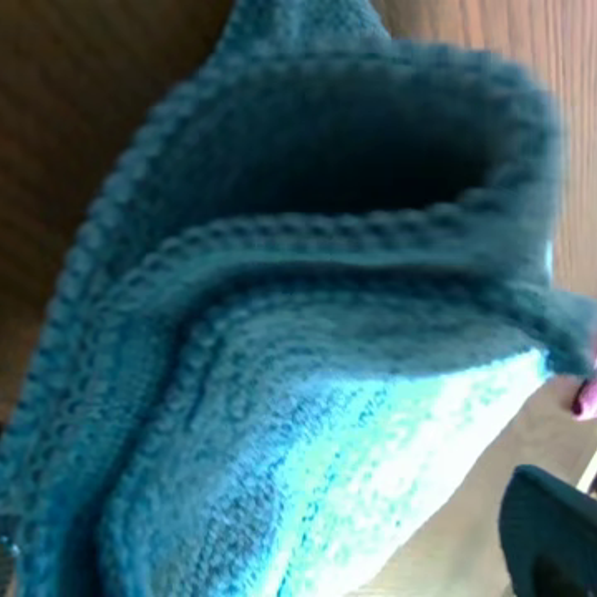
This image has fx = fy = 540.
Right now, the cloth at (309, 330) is 3.9 centimeters from the gripper tips.
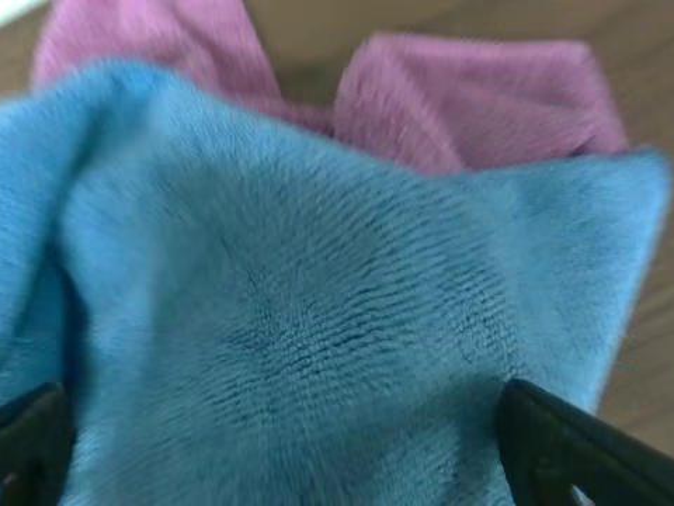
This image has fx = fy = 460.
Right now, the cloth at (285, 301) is 2.5 centimeters from the gripper tips.
